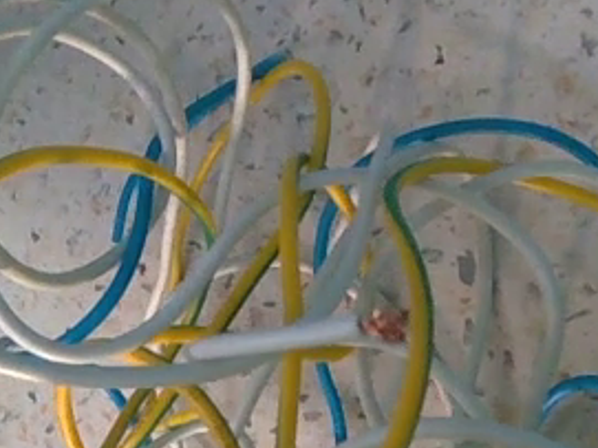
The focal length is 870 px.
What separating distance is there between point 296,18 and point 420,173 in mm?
53

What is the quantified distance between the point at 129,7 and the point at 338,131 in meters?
0.059

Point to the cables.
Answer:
(303, 360)

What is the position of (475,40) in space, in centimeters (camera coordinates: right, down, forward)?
(2.7, -2.8, 13.5)

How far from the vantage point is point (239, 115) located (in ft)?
0.467

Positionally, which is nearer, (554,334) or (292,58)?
(554,334)

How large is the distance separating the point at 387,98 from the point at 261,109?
0.96 inches

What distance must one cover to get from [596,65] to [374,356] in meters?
0.054

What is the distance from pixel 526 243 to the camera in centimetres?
11.8

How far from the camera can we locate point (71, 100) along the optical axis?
180 mm

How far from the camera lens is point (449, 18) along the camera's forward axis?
0.138 m

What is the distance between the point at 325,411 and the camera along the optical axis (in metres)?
0.136

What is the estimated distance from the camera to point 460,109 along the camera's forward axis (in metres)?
0.135

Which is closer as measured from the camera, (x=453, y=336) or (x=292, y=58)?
(x=453, y=336)

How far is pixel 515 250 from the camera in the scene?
12.6cm

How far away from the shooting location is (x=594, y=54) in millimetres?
126

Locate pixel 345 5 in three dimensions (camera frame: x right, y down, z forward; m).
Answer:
(0.008, -0.037, 0.149)
